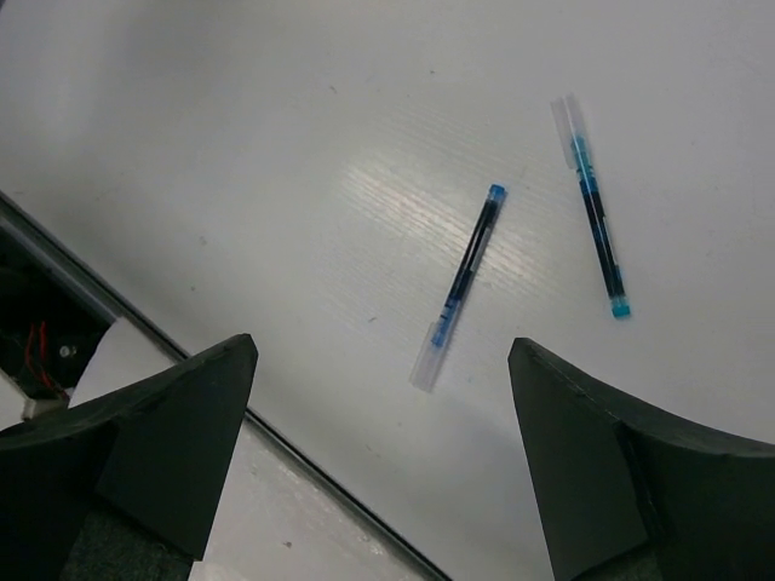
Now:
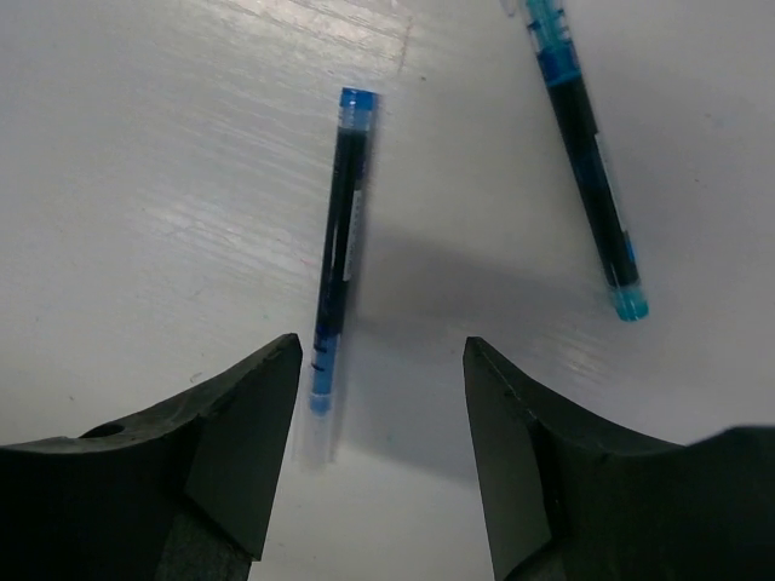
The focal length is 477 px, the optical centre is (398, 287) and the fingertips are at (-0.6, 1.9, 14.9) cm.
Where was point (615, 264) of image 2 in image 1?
[612, 283]
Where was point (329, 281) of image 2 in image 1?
[464, 268]
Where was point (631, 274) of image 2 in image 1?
[620, 289]
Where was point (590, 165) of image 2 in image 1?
[600, 230]
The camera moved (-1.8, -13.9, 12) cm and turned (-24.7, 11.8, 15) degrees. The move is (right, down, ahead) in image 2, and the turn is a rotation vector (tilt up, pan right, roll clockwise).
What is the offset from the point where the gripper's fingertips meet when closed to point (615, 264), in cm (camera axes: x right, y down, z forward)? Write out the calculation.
Match in image 1: (612, 283)
Lens distortion: small
Without the rotation = (612, 283) rotated by (24.7, -11.8, -15) degrees = (484, 24)
Parallax in y = 24 - 264 = -240 px
Pixels from centre = 24 - 287 = -263 px
Depth = (focal length * move down - pixels from centre * move ahead) / parallax = (477 * (-13.9) - (-263) * 12) / (-240) = (-6630.3 - (-3156)) / (-240) = -3474.3 / (-240) = 14.5 cm
Right of the camera = (x - centre x) * depth / focal length = (615 - 398) * 14.5 / 477 = 6.6 cm
Down from the camera = (y - centre y) * depth / focal length = (264 - 287) * 14.5 / 477 = -0.7 cm
Offset = (right, down, depth) - fingertips = (6.6, -0.7, 14.5) - (-0.6, 1.9, 14.9) = (7.2, -2.6, -0.4) cm
Between the fingers? no
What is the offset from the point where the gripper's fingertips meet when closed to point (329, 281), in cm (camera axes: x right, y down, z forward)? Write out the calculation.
Match in image 1: (464, 268)
Lens distortion: small
Without the rotation = (464, 268) rotated by (24.7, -11.8, -15) degrees = (329, 41)
Parallax in y = 41 - 281 = -240 px
Pixels from centre = 41 - 287 = -246 px
Depth = (focal length * move down - pixels from centre * move ahead) / parallax = (477 * (-13.9) - (-246) * 12) / (-240) = (-6630.3 - (-2952)) / (-240) = -3678.3 / (-240) = 15.3 cm
Right of the camera = (x - centre x) * depth / focal length = (329 - 398) * 15.3 / 477 = -2.2 cm
Down from the camera = (y - centre y) * depth / focal length = (281 - 287) * 15.3 / 477 = -0.2 cm
Offset = (right, down, depth) - fingertips = (-2.2, -0.2, 15.3) - (-0.6, 1.9, 14.9) = (-1.6, -2.1, 0.4) cm
Between the fingers? no
